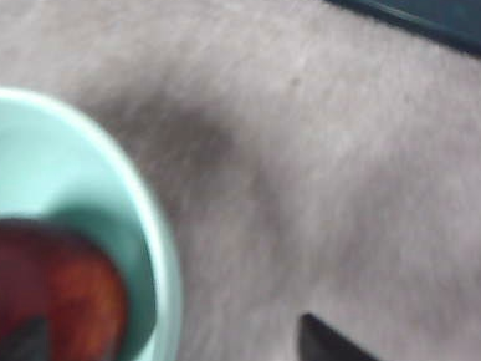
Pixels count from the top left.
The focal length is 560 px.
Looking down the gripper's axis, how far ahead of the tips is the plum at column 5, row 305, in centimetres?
Roughly 2.1 cm
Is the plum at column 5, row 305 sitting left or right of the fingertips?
Left
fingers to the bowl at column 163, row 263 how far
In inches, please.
Roughly 0.9 in
